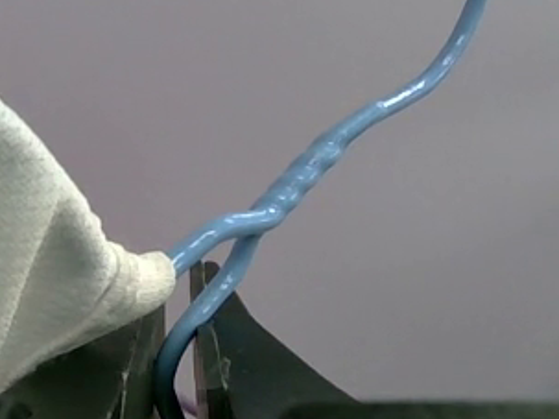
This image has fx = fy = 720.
Question: Point column 390, row 17 is less than 0.4 m from camera, true?
Answer: No

Question: Point column 475, row 227 is less than 0.4 m from camera, true?
Answer: No

Question: Point column 552, row 205 is less than 2 m from camera, true?
Answer: Yes

Question: Point column 504, row 202 is less than 0.5 m from camera, true?
Answer: No

Question: Point column 248, row 373 is less than 0.04 m from camera, true?
Answer: No

Question: Point column 43, row 15 is less than 1.8 m from camera, true?
Answer: Yes

Question: 1 m — is point column 325, row 76 closer than that to the camera?
Answer: Yes

Question: How far is point column 504, row 202 located from point column 552, row 205 in meters? Just the number.
Answer: 0.047

